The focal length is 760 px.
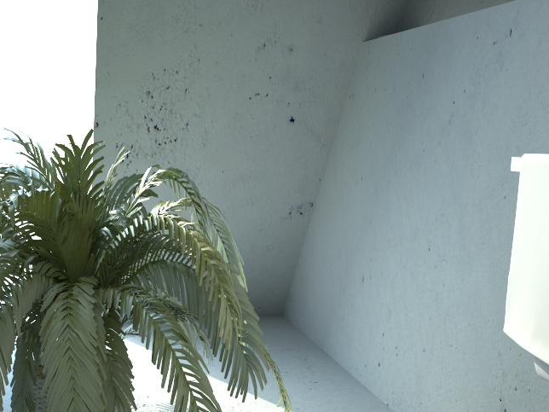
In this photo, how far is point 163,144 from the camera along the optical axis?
2.86 m

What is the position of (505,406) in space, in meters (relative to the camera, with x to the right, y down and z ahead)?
(0.56, 0.49, 1.86)

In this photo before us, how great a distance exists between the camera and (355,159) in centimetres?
280

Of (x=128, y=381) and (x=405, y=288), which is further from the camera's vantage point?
(x=405, y=288)

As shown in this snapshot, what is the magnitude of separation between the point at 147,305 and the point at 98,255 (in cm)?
18

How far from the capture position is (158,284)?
181cm

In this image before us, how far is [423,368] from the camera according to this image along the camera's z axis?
2273mm

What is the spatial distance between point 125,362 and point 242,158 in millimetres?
1361

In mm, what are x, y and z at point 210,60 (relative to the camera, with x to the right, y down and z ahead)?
(-226, -508, 2649)

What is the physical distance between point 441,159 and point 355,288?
2.59 ft

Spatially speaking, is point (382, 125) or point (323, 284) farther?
point (323, 284)

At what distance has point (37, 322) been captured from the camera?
5.76 feet

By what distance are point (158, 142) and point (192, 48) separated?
421 millimetres

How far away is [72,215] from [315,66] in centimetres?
126

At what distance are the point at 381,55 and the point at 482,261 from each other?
91 centimetres

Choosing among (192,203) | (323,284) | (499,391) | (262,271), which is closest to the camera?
(499,391)

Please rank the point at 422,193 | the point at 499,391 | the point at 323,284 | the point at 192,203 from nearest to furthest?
the point at 499,391, the point at 192,203, the point at 422,193, the point at 323,284

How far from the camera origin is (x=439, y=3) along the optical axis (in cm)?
242

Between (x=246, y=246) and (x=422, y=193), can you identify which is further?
(x=246, y=246)

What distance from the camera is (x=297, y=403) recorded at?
2.52 metres

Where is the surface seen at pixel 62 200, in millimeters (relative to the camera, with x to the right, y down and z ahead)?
(-522, -15, 1854)

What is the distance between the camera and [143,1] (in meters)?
2.45

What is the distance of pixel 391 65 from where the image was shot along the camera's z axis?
8.17 feet
